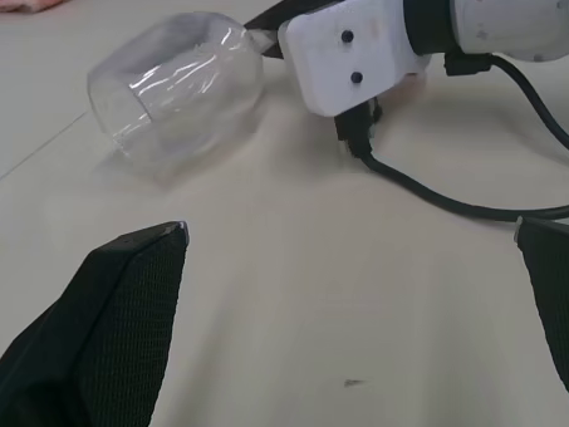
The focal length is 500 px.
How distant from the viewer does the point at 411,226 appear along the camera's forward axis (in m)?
0.225

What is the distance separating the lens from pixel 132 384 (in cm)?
7.5

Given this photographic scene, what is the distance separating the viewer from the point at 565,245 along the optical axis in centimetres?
8.1

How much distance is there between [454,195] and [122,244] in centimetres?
19.0

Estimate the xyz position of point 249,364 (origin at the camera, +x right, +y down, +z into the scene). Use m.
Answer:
(-0.012, 0.054, 0.179)

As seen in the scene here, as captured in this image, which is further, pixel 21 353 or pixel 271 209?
pixel 271 209

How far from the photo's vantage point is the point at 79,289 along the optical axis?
0.072 metres

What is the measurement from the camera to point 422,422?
6.10 inches

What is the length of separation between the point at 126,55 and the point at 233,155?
0.078m

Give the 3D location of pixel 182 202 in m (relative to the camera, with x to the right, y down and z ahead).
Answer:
(-0.052, -0.006, 0.261)

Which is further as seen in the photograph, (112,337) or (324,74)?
(324,74)

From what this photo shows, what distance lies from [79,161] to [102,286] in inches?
10.17

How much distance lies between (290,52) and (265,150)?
8.8cm

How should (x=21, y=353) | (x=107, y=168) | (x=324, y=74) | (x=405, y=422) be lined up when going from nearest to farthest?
(x=21, y=353) < (x=405, y=422) < (x=324, y=74) < (x=107, y=168)

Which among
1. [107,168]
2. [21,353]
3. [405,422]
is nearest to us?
[21,353]

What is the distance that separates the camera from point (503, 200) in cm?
23.1

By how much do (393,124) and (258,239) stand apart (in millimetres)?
119

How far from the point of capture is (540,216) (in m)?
0.213

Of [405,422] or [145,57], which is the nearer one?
[405,422]

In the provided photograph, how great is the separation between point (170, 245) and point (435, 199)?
0.167 meters

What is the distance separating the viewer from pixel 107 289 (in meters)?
0.071

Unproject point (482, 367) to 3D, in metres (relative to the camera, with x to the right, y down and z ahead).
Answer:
(0.068, 0.053, 0.166)

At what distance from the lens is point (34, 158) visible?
0.315m
